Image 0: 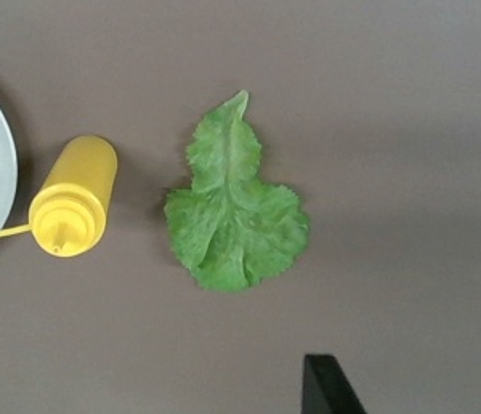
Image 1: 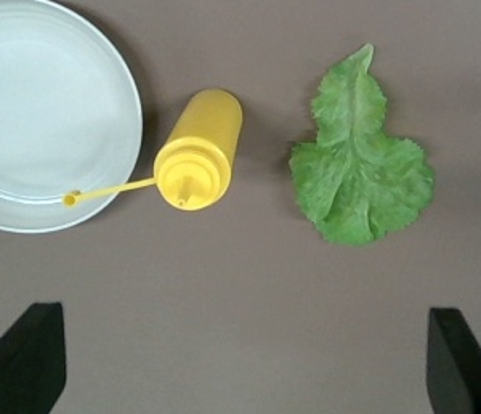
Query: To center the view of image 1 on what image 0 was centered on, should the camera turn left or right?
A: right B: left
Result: A
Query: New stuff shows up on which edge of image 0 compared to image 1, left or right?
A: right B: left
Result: A
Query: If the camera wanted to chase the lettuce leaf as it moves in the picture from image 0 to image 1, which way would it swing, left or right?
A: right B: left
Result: A
